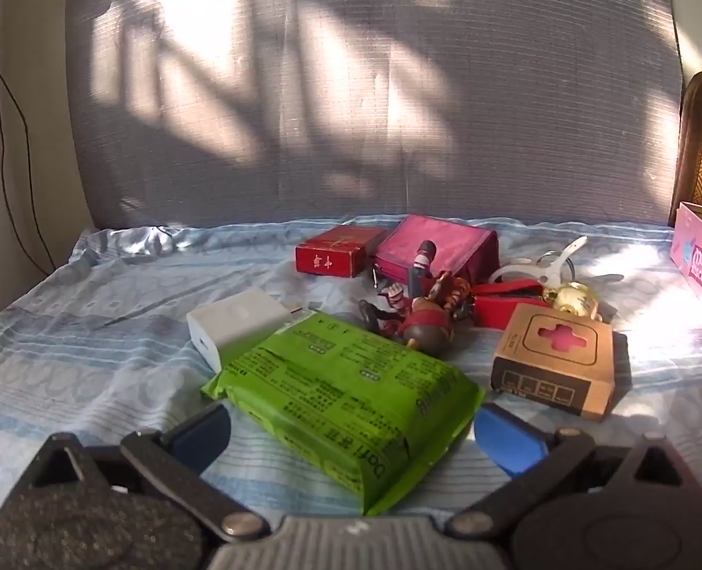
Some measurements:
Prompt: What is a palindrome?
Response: A palindrome is a word or phrase that reads the same forwards and backwards.

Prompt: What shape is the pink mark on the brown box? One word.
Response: Cross

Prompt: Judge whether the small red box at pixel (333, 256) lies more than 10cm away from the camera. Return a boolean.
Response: True

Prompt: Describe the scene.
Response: Assorted small items, including a green packet, several boxes, a magenta pouch and a figurine, lie on a blue and white patterned sheet. A grey ribbed backing stands behind them, with patches of sunlight and shadow on it. The open jaws of a gripper with blue pads are in the foreground.

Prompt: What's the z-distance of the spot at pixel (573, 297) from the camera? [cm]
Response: 23.4cm.

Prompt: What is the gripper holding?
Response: Nothing; its jaws are open

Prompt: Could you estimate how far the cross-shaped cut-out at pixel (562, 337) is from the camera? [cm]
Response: 19.4cm.

